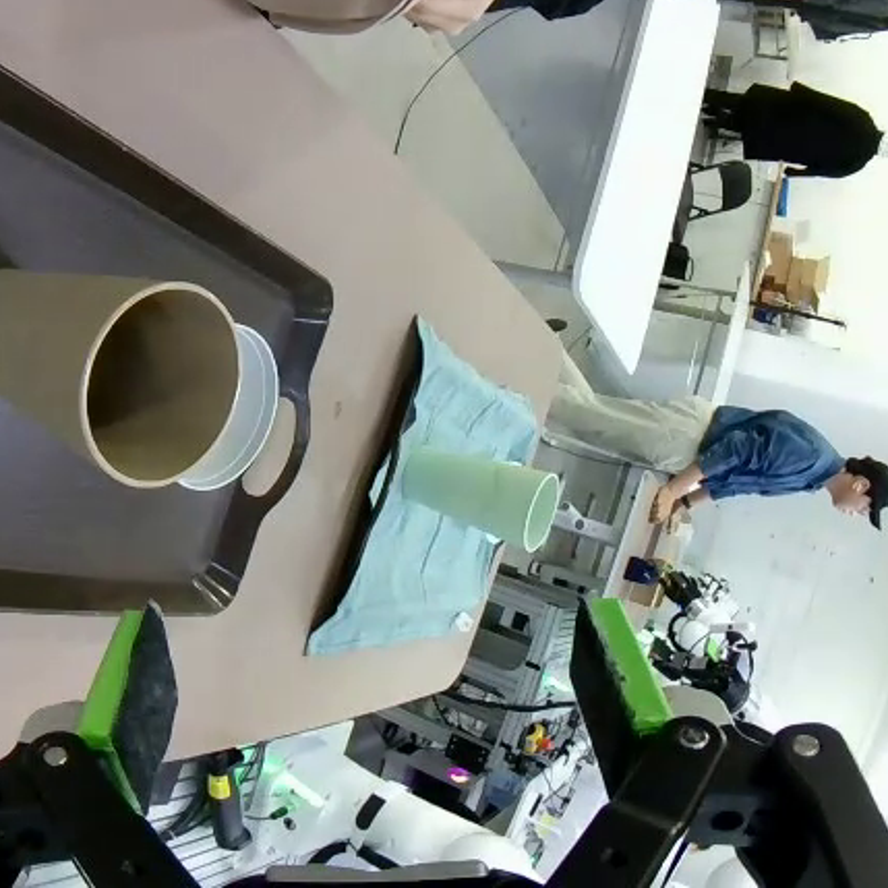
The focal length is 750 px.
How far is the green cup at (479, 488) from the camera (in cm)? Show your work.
True size ≈ 7.2 cm
Edges: (468, 523), (489, 460)
Size in pixels = √((489 − 468)² + (523 − 460)²) = 66 px
Distance = focal length × true size / size in pixels = 750 × 7.2 / 66 = 81.8 cm
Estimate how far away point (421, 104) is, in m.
2.22
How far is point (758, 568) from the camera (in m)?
4.82
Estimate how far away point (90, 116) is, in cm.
40.3
